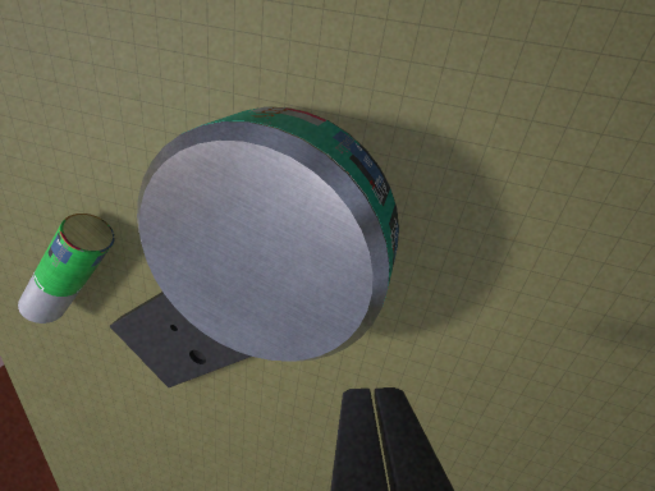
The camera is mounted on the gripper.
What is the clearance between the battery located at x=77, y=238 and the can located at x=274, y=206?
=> 42 mm
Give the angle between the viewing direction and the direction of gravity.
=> 32 deg
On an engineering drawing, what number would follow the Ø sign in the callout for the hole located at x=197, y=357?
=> 10 mm
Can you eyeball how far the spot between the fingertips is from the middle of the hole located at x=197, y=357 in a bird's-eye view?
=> 111 mm
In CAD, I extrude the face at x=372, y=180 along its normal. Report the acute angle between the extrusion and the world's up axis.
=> 90 deg
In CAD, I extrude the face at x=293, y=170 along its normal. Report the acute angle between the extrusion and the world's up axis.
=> 0 deg
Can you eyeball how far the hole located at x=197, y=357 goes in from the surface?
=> 3 mm
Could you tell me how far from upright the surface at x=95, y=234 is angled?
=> 0 deg
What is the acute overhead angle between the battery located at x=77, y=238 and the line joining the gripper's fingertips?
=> 44 deg
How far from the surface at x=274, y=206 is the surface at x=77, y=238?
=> 107 mm
